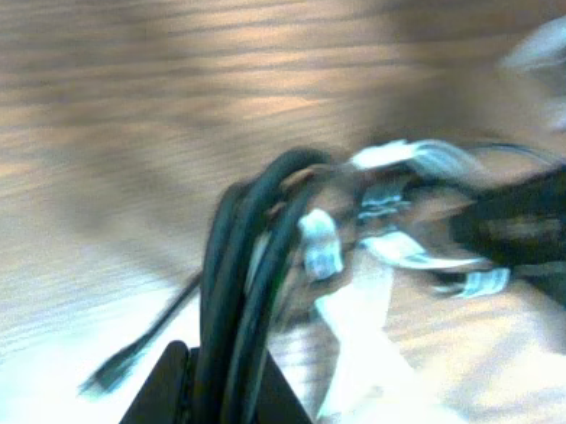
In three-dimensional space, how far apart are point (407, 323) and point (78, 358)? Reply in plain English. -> They're about 212 mm apart.
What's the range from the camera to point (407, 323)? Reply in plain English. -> It's about 330 mm away.
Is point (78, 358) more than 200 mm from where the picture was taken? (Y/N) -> Y
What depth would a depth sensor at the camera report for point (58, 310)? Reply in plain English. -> It's roughly 257 mm from the lens.
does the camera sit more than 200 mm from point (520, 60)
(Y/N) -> Y
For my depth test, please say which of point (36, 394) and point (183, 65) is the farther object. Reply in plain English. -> Point (183, 65) is more distant.
